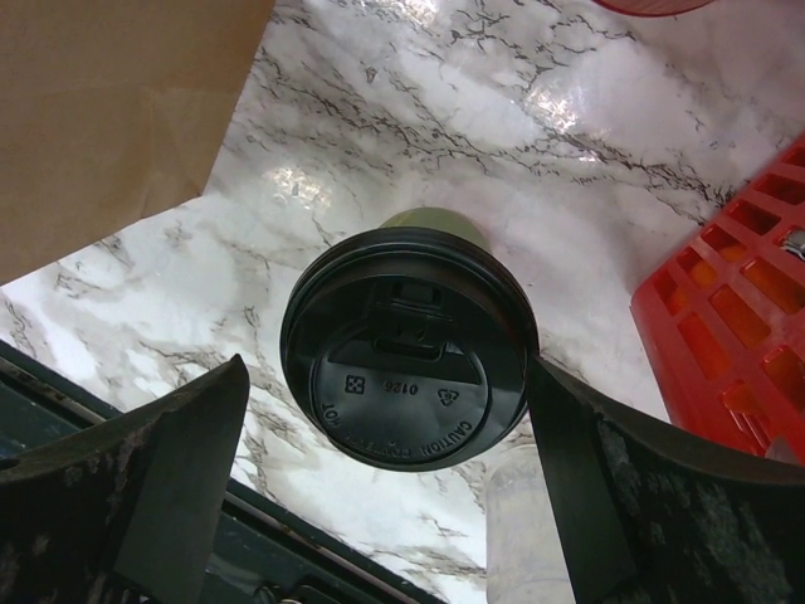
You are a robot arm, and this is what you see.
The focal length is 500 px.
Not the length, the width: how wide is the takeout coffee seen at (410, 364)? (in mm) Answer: Maybe 84mm.
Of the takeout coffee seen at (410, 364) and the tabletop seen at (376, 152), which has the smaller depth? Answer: The takeout coffee, I think.
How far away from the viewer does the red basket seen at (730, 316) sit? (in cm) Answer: Close to 17.2cm.
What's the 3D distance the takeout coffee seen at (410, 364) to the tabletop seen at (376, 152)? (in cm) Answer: About 13.3cm apart.
